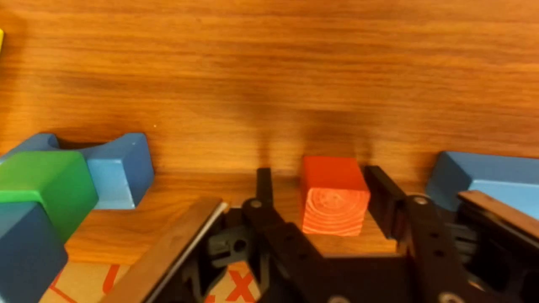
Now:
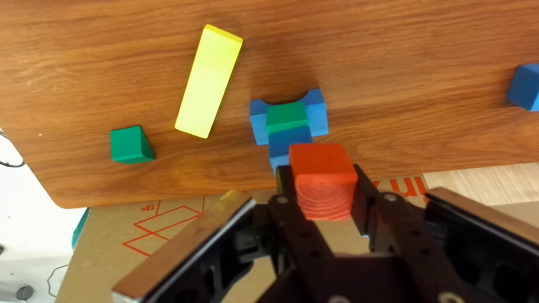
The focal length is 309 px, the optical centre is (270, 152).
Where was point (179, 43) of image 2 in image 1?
out of view
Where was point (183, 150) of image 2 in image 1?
out of view
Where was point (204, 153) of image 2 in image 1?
out of view
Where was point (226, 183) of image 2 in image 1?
hidden
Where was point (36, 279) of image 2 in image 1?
out of view
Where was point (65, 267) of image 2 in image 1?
out of view
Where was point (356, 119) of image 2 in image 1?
[207, 187]
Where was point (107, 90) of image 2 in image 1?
out of view
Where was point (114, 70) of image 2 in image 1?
out of view
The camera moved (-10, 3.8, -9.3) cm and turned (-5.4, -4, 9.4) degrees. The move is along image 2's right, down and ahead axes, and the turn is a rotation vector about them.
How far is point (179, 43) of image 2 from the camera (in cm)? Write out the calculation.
Match in image 1: out of view, so can't triangulate
Depth by eye ≈ 24.2 cm
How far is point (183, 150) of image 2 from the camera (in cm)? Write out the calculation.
Match in image 1: out of view, so can't triangulate
Depth by eye ≈ 30.1 cm
